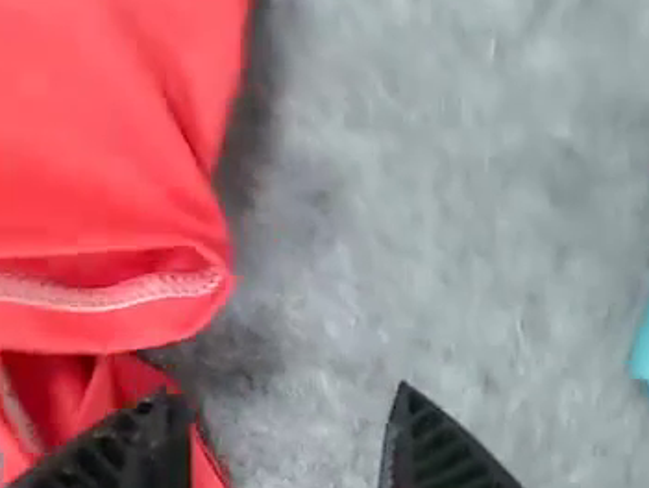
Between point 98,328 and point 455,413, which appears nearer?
point 98,328

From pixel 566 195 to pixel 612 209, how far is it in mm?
14

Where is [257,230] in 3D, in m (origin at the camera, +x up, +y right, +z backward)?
(0.004, -0.019, -0.244)

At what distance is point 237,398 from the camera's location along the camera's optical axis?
0.836ft

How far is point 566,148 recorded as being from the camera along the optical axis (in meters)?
0.244

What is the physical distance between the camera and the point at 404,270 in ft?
0.814

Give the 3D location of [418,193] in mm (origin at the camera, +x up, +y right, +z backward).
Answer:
(14, 27, -244)

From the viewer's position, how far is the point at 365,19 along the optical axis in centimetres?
23.3

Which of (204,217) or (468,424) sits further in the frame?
(468,424)

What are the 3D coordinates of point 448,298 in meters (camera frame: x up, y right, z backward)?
(-0.016, 0.036, -0.251)

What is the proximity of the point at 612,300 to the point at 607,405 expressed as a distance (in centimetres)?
3.3

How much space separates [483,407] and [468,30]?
0.110 meters

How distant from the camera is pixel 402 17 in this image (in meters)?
0.234

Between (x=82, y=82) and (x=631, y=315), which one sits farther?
(x=631, y=315)

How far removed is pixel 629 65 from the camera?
0.240 meters

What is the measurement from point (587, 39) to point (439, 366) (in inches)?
3.93

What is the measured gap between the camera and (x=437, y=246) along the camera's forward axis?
24.7 cm

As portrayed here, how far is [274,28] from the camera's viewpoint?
0.762 ft

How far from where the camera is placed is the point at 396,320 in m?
0.252

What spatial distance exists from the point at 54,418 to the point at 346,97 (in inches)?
4.92

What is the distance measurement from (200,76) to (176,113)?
0.011 metres
